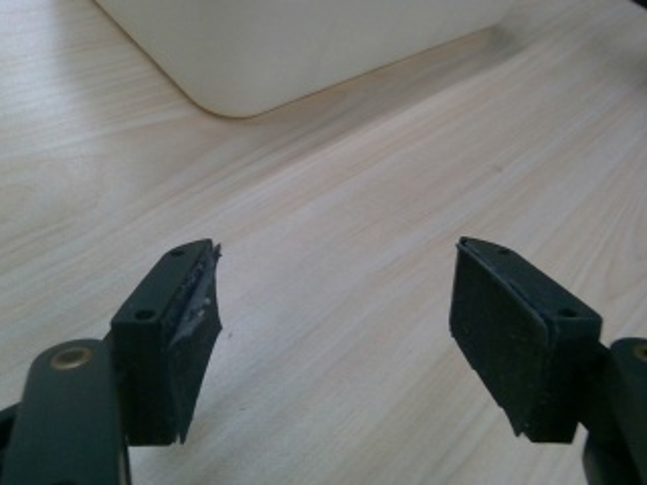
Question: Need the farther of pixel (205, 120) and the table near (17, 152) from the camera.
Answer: Pixel (205, 120)

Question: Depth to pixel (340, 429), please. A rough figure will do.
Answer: About 5 inches

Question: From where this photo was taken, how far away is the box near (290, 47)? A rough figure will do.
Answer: About 7 inches

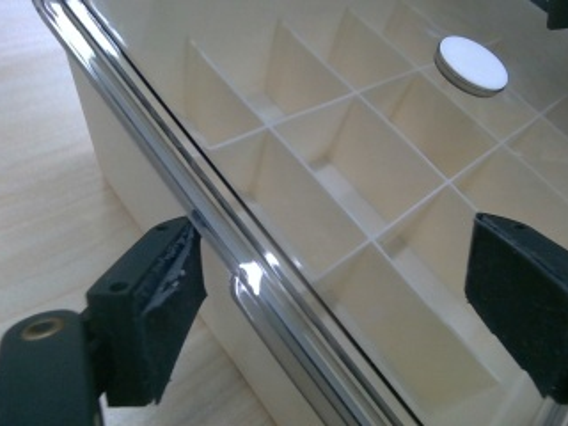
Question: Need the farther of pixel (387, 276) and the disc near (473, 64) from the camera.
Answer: The disc near (473, 64)

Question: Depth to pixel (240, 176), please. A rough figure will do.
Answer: About 7 inches

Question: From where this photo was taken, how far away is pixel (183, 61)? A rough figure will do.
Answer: About 7 inches

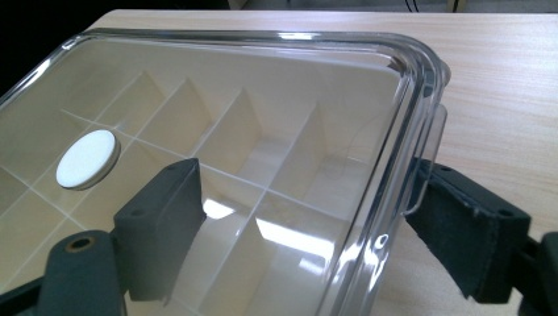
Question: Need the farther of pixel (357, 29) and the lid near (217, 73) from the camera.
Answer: Pixel (357, 29)

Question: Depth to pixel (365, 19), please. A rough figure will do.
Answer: About 11 inches

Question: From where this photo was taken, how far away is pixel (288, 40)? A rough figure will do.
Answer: About 7 inches

